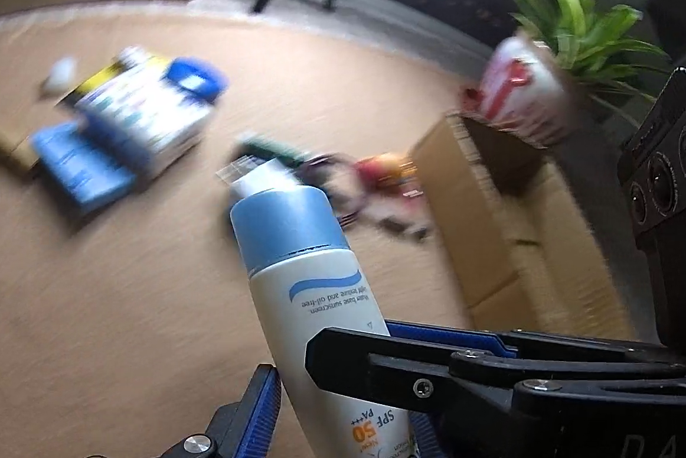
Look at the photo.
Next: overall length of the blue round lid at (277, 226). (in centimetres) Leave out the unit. 3.8
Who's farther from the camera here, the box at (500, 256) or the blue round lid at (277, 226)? box
